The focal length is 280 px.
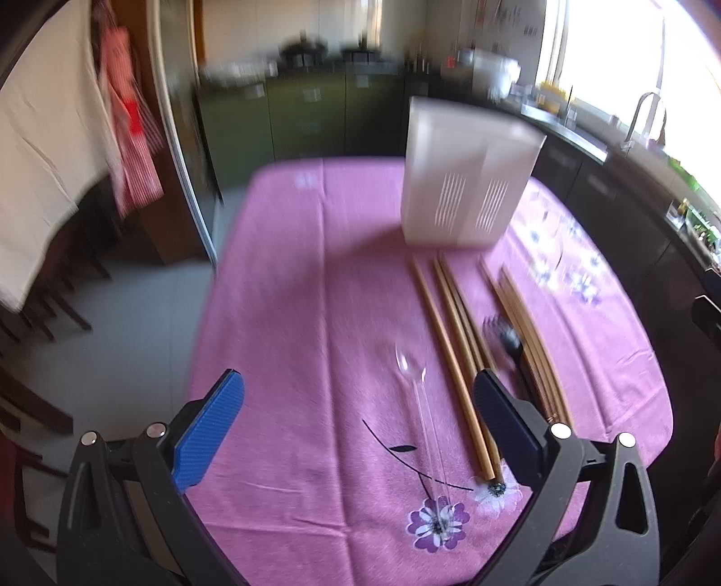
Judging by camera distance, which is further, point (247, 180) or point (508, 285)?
point (247, 180)

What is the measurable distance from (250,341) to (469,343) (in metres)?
0.204

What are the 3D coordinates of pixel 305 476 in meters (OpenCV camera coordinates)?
(-0.038, 0.133, 0.170)

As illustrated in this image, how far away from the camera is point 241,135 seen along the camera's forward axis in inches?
53.75

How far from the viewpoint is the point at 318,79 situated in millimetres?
1249

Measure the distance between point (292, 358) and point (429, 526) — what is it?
180mm

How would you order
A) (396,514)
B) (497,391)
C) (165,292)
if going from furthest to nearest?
(165,292), (396,514), (497,391)

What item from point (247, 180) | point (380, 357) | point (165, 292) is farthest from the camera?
point (247, 180)

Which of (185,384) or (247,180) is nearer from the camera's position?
(185,384)

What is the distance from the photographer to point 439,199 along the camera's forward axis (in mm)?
275

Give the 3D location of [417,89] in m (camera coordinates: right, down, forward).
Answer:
(0.357, -1.241, 1.310)

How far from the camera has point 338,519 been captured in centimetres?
15.0

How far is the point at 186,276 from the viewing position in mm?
1240

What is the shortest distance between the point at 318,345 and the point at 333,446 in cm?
9.0

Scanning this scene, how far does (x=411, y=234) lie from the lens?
0.317 meters

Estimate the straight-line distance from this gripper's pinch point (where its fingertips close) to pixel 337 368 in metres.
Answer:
0.102

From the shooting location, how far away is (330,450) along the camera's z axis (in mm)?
184

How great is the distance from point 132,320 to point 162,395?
490mm

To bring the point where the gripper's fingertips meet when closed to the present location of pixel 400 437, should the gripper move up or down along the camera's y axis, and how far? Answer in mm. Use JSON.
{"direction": "down", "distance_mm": 74}

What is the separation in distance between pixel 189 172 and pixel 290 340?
3.949 ft

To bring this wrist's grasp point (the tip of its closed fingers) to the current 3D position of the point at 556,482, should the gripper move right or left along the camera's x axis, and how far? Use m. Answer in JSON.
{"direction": "right", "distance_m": 0.049}

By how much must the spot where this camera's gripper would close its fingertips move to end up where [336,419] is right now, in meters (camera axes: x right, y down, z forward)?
(-0.016, 0.062, 0.069)

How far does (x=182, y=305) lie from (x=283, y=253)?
43.26 inches

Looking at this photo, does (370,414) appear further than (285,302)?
No

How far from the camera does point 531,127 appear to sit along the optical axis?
2.484 ft

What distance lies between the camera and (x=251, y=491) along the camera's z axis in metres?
0.158

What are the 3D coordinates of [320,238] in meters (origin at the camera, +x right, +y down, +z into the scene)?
(-0.045, -0.069, 0.331)
